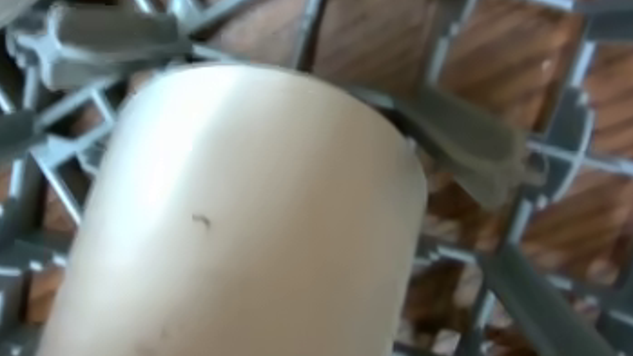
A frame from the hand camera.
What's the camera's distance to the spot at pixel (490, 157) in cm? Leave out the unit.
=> 9
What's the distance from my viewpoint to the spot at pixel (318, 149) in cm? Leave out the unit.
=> 10
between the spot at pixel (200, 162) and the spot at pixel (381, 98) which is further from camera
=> spot at pixel (381, 98)
